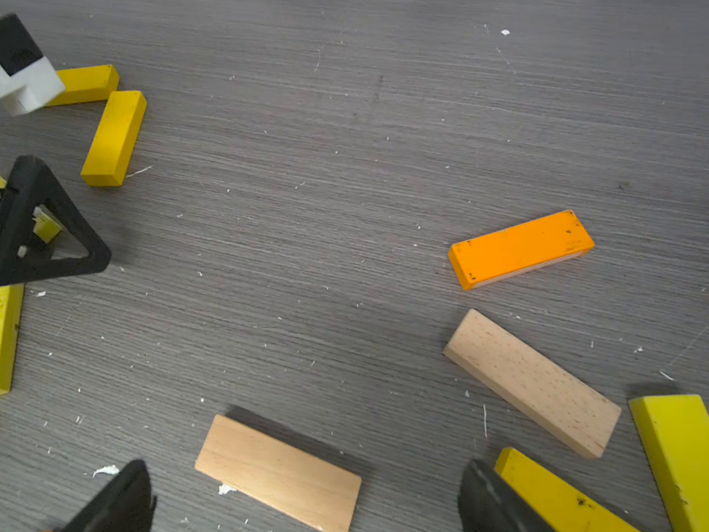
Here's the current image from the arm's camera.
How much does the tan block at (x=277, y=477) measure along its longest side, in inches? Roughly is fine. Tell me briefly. Approximately 4 inches.
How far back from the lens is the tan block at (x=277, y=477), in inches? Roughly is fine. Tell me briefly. Looks like 8 inches.
